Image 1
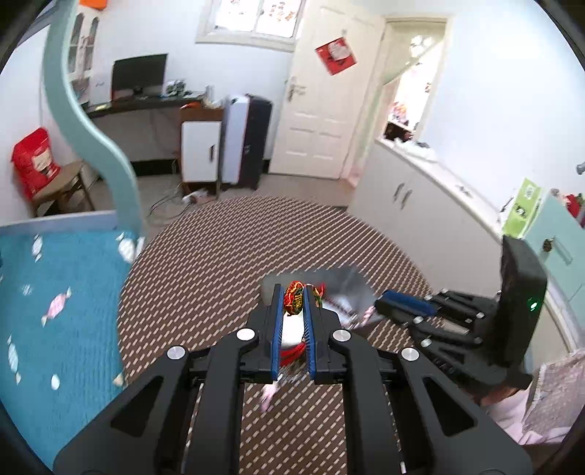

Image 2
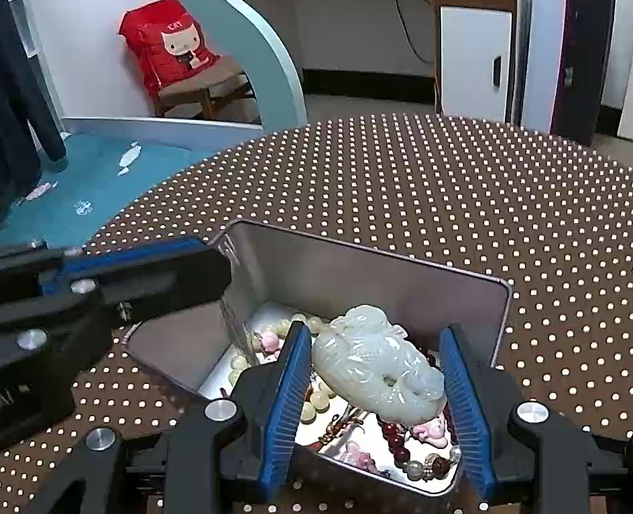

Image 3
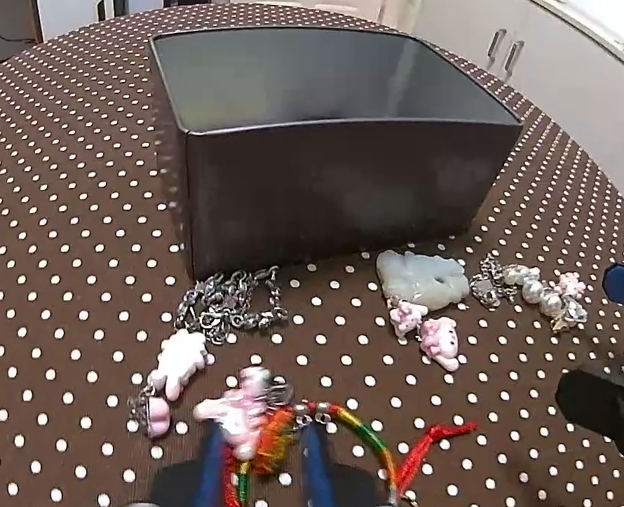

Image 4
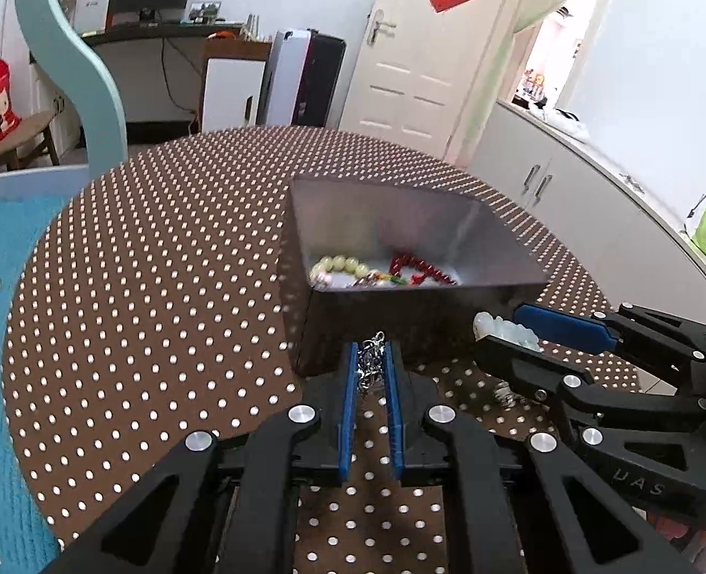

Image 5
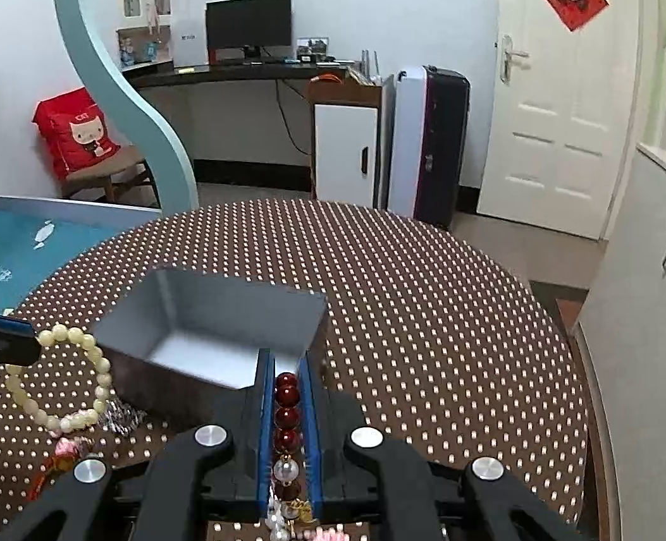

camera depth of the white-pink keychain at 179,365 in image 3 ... 13.2 centimetres
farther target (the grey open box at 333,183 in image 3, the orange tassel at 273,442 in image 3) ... The grey open box
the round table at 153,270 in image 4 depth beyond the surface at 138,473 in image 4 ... 8.8 centimetres
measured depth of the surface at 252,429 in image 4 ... 14.5 centimetres
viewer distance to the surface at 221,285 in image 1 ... 32.6 centimetres
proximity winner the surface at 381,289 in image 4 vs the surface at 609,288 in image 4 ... The surface at 381,289 in image 4
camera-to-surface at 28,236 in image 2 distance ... 91.9 centimetres
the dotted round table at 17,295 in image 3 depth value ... 14.6 centimetres
